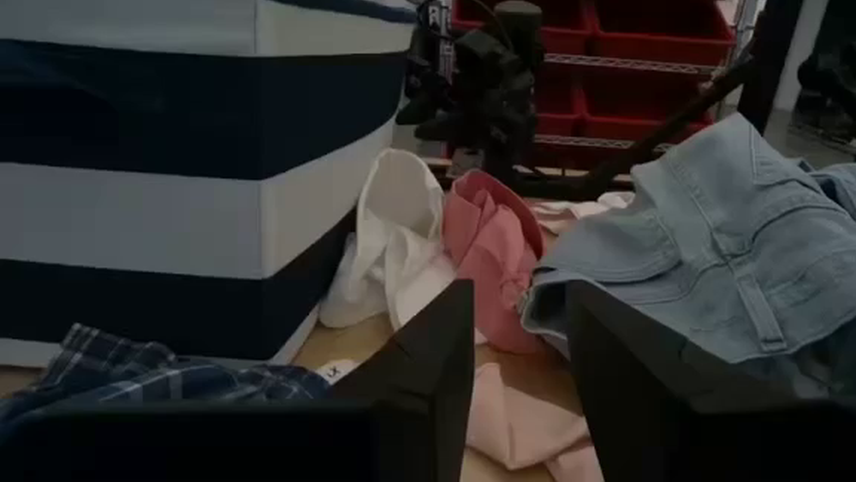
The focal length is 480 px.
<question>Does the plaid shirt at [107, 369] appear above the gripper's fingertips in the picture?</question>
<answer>No</answer>
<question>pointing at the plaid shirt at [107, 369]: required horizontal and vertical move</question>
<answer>23.5 centimeters left, 12.8 centimeters down</answer>
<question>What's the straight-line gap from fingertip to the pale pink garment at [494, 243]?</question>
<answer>Roughly 29.0 centimeters</answer>
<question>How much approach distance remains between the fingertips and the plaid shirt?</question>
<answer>Roughly 14.2 centimeters</answer>
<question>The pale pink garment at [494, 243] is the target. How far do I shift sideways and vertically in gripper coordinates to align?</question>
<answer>0.1 centimeters right, 10.0 centimeters down</answer>
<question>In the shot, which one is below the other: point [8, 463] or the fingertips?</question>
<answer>Point [8, 463]</answer>
